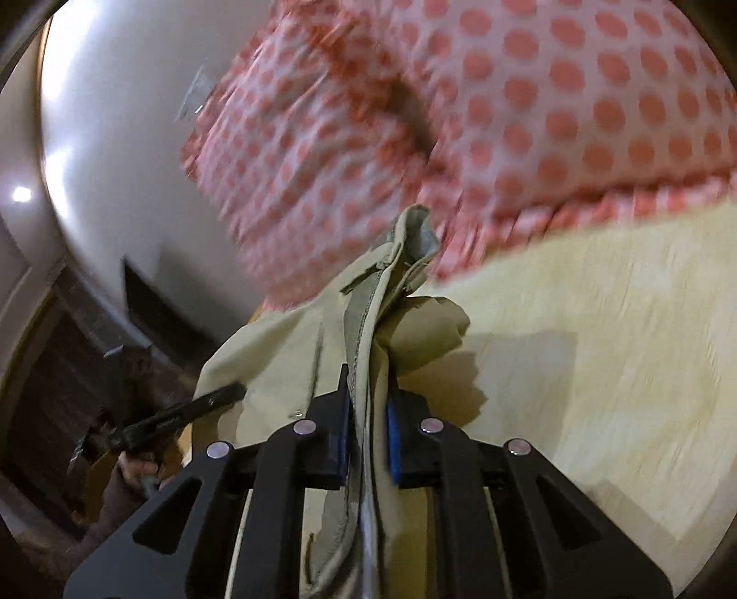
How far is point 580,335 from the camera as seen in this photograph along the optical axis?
0.135 m

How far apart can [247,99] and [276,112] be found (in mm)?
71

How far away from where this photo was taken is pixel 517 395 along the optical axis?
0.137 m

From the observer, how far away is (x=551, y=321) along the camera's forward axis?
0.517 ft

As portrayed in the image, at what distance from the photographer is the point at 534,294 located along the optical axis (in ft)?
0.602

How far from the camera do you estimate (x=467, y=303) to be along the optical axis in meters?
0.228

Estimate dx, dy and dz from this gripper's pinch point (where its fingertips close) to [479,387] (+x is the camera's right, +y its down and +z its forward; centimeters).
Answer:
(6.8, 1.7, 3.2)

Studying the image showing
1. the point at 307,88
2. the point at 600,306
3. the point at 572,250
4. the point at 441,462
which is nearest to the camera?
the point at 441,462

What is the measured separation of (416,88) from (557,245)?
0.222 meters

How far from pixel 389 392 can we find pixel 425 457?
3.2 cm

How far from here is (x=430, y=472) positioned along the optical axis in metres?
0.064

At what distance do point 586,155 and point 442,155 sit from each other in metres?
0.172

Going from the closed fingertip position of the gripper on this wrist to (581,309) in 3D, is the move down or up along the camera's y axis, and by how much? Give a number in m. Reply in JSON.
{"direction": "up", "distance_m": 0.030}

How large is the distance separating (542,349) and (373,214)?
253mm

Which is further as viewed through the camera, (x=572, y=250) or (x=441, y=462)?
(x=572, y=250)

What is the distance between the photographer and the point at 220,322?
1.143 metres

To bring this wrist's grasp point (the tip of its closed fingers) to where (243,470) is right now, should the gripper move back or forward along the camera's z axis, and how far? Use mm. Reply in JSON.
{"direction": "back", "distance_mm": 66}

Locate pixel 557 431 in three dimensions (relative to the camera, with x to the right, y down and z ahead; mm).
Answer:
(93, 64, 106)

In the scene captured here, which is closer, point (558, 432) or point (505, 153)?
point (558, 432)

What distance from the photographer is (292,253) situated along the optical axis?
43.5 cm

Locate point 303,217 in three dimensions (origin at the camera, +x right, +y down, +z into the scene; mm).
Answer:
(-91, -118, 386)

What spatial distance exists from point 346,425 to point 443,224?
26.8 cm

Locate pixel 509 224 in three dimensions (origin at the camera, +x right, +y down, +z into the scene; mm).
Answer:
(135, -72, 241)

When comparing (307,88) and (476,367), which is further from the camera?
(307,88)

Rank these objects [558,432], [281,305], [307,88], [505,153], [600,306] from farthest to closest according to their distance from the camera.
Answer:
[281,305]
[307,88]
[505,153]
[600,306]
[558,432]

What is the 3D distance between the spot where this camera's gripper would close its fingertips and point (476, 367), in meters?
0.084

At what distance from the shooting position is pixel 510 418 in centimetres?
13.0
